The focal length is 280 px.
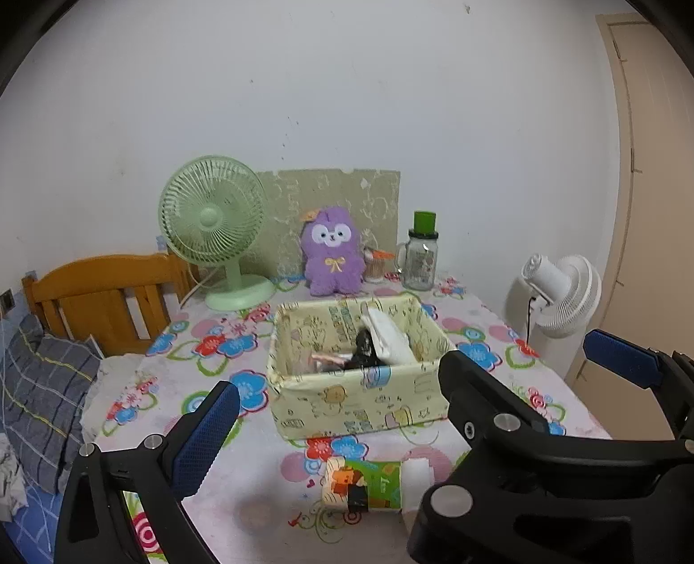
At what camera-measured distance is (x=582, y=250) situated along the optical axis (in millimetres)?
839

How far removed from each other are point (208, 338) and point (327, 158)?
1.632 ft

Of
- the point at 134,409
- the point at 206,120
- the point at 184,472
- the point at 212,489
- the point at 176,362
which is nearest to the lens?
the point at 184,472

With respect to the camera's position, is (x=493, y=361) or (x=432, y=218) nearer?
(x=493, y=361)

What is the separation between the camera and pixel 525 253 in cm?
81.3

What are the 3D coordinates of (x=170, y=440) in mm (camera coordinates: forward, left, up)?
(65, 58, -50)

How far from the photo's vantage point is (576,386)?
97.5 centimetres

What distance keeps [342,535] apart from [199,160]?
1.848 feet

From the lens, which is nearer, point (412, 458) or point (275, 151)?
point (412, 458)

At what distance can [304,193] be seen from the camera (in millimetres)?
670

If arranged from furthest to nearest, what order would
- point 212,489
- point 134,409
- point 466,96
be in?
point 466,96, point 134,409, point 212,489

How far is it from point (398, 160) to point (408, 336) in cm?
49.1

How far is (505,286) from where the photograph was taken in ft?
2.786

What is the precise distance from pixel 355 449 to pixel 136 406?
1.037ft

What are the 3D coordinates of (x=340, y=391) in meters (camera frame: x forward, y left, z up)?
(0.236, 0.006, -0.099)

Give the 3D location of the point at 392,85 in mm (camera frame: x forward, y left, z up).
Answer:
(579, -113, 519)

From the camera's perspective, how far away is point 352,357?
0.332 meters

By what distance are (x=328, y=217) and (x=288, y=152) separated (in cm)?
20.0

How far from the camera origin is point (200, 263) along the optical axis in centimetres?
48.9

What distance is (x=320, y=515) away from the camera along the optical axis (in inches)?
7.16

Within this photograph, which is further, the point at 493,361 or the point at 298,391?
the point at 493,361

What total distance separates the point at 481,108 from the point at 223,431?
89.3cm

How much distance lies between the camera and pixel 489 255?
0.798 m
